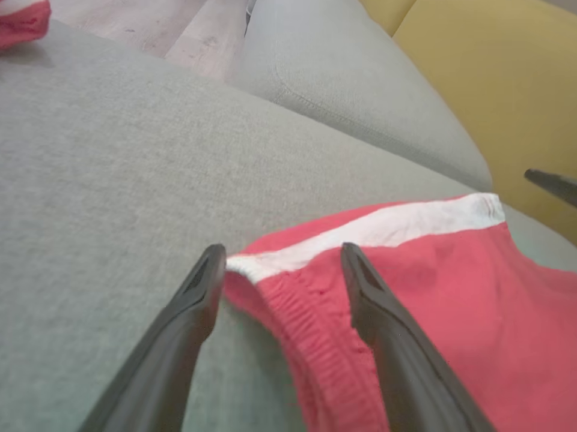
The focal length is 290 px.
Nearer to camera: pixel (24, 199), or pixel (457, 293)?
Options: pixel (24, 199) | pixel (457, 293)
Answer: pixel (24, 199)
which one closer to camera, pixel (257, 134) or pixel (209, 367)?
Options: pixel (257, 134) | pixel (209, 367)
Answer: pixel (209, 367)
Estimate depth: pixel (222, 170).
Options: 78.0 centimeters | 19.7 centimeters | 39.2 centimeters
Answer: 19.7 centimeters
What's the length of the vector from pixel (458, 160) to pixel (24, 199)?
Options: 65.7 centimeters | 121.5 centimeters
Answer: 65.7 centimeters
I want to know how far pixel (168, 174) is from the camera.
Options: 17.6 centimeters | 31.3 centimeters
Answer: 17.6 centimeters
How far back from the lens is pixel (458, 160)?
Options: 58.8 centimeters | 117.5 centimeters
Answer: 58.8 centimeters
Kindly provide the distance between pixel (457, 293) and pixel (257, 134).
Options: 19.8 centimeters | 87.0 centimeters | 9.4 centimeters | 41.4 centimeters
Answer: 19.8 centimeters
